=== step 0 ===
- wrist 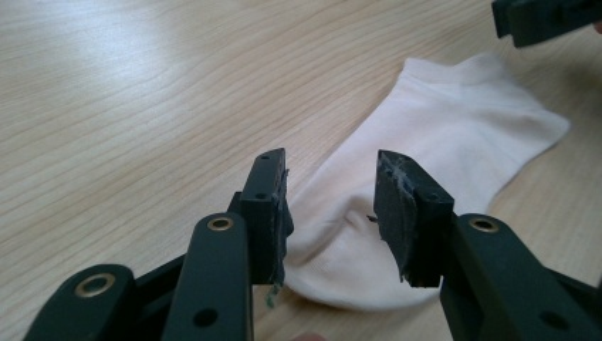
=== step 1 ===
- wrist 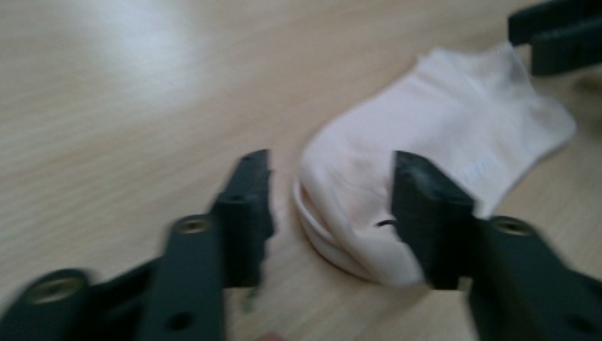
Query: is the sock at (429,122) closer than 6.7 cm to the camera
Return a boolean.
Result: False
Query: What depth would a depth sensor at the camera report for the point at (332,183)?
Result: Around 11 cm
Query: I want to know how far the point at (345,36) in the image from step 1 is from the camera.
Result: Around 22 cm
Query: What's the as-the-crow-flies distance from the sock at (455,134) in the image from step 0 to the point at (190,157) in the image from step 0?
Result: Around 14 cm
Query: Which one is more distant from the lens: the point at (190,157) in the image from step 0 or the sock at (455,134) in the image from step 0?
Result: The sock at (455,134) in the image from step 0
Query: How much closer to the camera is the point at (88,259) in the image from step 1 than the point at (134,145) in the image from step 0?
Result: 3 cm
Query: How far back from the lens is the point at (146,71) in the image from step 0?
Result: Around 17 cm
